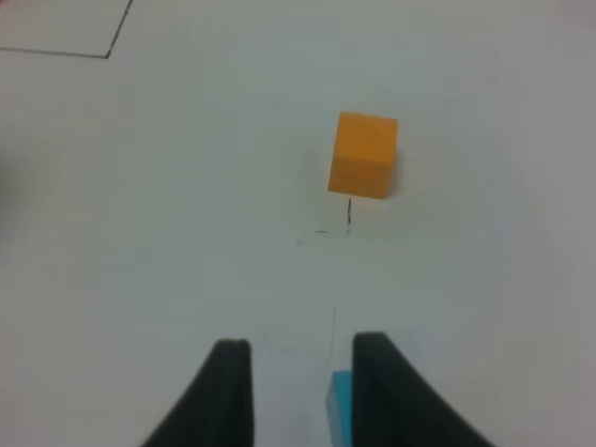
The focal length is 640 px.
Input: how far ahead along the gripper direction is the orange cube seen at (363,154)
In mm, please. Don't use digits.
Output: Three hundred three millimetres
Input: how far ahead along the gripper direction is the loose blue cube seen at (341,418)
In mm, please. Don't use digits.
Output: One hundred sixty-one millimetres
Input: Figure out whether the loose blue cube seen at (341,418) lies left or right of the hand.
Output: Right
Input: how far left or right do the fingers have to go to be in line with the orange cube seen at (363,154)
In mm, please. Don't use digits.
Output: Fifty-eight millimetres to the right
